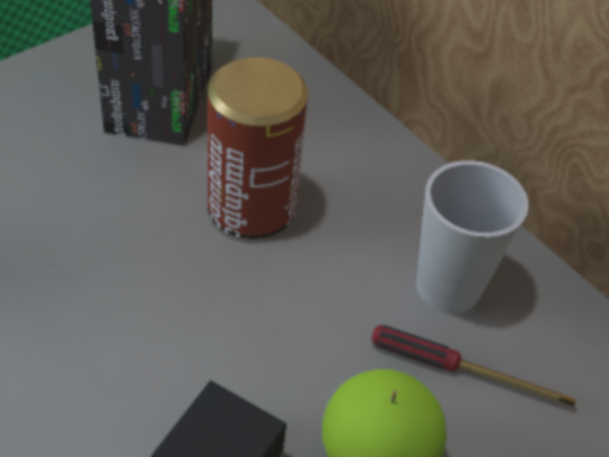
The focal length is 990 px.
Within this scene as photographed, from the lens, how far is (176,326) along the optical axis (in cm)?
67.2

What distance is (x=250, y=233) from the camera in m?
0.72

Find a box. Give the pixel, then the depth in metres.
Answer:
(152,14), 0.692 metres

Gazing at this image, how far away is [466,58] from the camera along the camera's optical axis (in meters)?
0.72

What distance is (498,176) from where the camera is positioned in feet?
2.17

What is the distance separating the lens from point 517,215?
651mm

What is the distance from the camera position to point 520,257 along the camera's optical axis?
2.419 feet

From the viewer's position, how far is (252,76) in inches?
25.99

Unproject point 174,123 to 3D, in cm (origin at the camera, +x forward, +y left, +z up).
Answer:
(76.8, 10.1, 8.1)

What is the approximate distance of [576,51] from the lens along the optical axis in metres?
0.64
